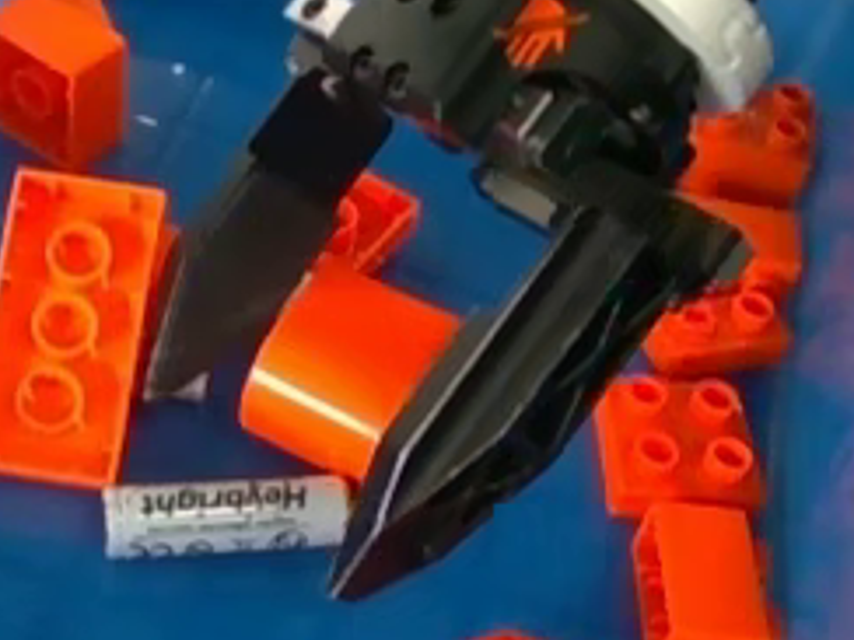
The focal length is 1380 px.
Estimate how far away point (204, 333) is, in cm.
27.3
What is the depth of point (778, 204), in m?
0.33
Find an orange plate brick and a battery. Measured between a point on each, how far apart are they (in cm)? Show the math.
Orange plate brick: pixel (64, 326), depth ~ 26.4 cm
Battery: pixel (281, 512), depth ~ 25.6 cm
Gap across the image ~ 5.4 cm
Depth gap = 26.4 - 25.6 = 0.8 cm
Total distance = sqrt(gap across the image**2 + depth gap**2) = sqrt(5.4**2 + 0.8**2) = 5.5 cm
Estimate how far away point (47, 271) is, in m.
0.27
